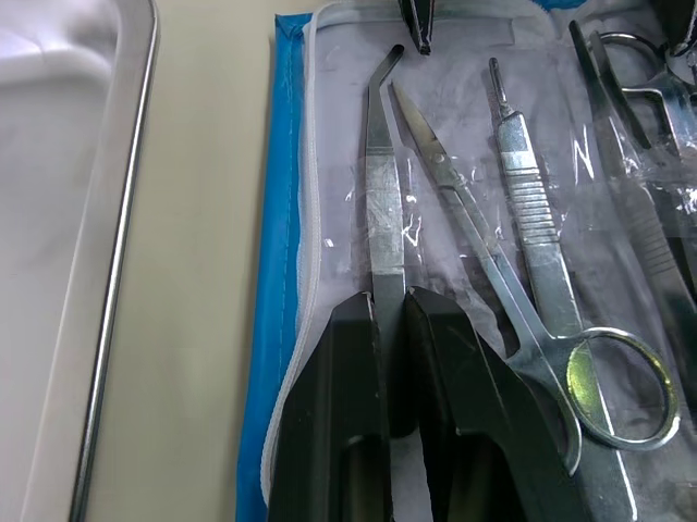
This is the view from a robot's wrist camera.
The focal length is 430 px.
Q1. I'd like the distance from the camera to the spot at x=567, y=345.
A) 9.7 centimetres B) 5.2 centimetres
A1. A) 9.7 centimetres

Q2. How far does the spot at x=168, y=458 lie from the point of view of this shot?
A) 15.7 centimetres B) 23.7 centimetres C) 10.5 centimetres
A2. C) 10.5 centimetres

Q3. what depth is the spot at x=270, y=313 at
A) 5.6 centimetres B) 10.9 centimetres
A3. B) 10.9 centimetres

